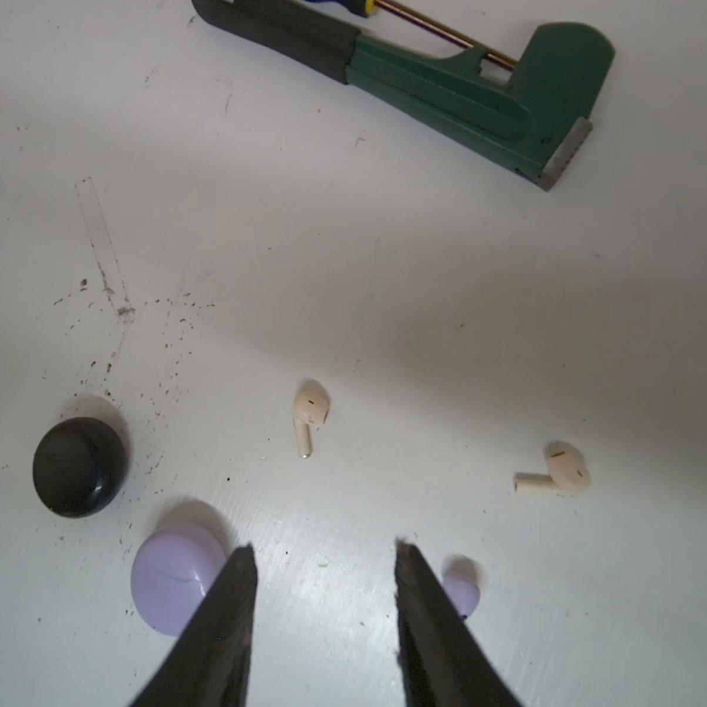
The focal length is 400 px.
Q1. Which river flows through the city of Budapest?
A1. The Danube.

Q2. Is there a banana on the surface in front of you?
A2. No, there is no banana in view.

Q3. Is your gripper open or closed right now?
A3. It's open.

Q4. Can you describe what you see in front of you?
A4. I see a scuffed white surface with a green tool that has a black handle near the top, next to part of a thin metal shaft with a blue and yellow handle. Below are two white earbuds, a black rounded object, and a larger and a smaller purple rounded object. My two dark gripper fingers reach in from the bottom.

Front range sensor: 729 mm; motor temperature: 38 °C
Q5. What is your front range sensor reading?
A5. My front range sensor reads 729 mm.

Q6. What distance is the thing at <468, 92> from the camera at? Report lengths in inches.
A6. Roughly 7.2 inches.

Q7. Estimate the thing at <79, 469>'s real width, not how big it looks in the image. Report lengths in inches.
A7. Roughly 1.9 inches.

